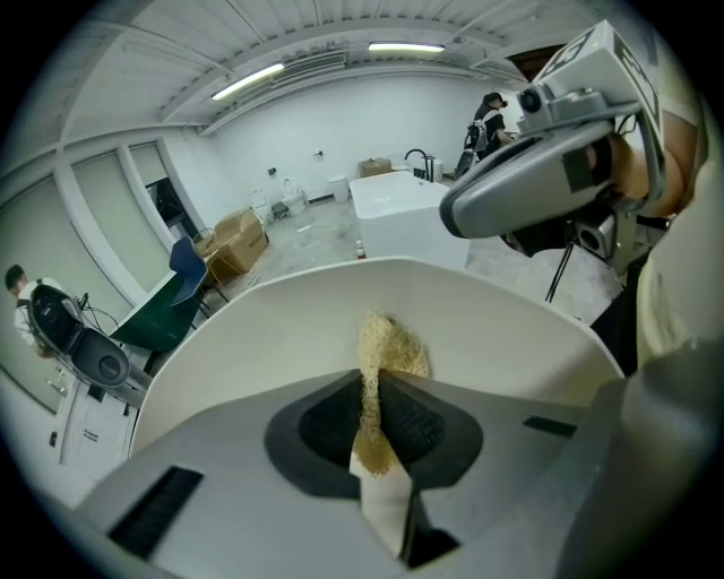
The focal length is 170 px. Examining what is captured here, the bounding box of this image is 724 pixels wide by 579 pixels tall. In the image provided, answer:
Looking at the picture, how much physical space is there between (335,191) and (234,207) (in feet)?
7.667

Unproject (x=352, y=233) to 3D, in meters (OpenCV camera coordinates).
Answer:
(-0.176, -0.720, 2.191)

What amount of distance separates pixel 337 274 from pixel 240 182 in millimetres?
4697

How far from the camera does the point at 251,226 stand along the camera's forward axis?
6.770 ft

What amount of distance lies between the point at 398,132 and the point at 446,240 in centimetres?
354.5

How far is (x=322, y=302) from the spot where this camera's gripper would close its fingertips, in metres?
0.062

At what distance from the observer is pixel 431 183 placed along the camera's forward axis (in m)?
1.284

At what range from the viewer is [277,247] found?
2348 mm

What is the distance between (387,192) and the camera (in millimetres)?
1261

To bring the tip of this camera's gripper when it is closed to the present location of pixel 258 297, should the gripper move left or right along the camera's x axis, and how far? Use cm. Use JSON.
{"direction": "left", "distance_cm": 9.2}

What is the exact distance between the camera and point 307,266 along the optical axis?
1.801 metres

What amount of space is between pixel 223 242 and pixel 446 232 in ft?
7.814

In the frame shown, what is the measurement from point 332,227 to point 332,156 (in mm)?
2046

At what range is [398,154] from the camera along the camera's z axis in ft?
10.078

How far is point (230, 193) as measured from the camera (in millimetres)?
2943

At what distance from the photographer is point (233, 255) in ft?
5.762

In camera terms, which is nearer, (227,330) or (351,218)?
(227,330)

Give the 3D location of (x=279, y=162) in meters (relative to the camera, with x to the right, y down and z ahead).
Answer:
(-1.854, -2.725, 2.981)

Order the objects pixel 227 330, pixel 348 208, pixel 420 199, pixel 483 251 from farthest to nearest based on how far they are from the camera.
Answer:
1. pixel 348 208
2. pixel 483 251
3. pixel 420 199
4. pixel 227 330

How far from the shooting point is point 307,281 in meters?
0.122

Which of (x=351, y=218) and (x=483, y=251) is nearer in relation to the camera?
(x=483, y=251)

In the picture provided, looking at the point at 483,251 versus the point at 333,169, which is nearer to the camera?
the point at 483,251

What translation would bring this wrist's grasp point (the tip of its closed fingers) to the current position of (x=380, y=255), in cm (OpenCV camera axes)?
(9.2, -27.5, 102.2)

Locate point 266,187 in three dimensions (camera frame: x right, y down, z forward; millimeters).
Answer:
(-2262, -2302, 3246)

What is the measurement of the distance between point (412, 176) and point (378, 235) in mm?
1085

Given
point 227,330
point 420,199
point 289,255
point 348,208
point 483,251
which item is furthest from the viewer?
point 348,208
